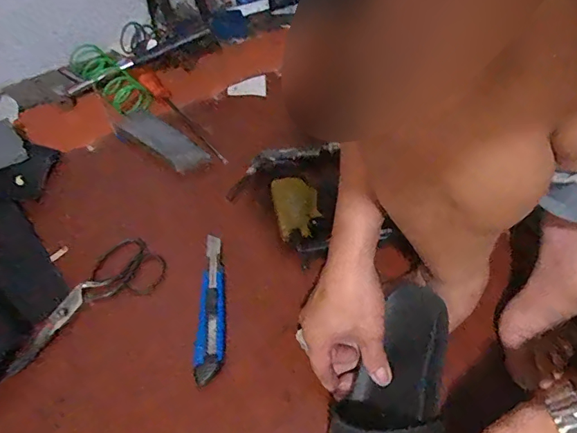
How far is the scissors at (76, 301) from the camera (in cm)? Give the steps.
Edges: (8, 365), (166, 269)
Physical span parallel to the image plane ≈ 21.3 cm
Span in the image = √((166 − 8)² + (365 − 269)²) = 185 px
Focal length ≈ 450 px
Distance from the camera = focal length × physical span ÷ span in the image = 450 × 21.3 ÷ 185 = 51.8 cm
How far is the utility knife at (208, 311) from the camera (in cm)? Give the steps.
Edges: (218, 237), (204, 385)
Physical span parallel to the image plane ≈ 17.5 cm
Span in the image = √((218 − 204)² + (385 − 237)²) = 149 px
Distance from the camera = focal length × physical span ÷ span in the image = 450 × 17.5 ÷ 149 = 52.9 cm
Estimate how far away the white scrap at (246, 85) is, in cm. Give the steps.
Edges: (226, 88), (266, 88)
Physical span parallel to the image plane ≈ 6.6 cm
Span in the image = 266 − 226 = 40 px
Distance from the camera = focal length × physical span ÷ span in the image = 450 × 6.6 ÷ 40 = 74.2 cm
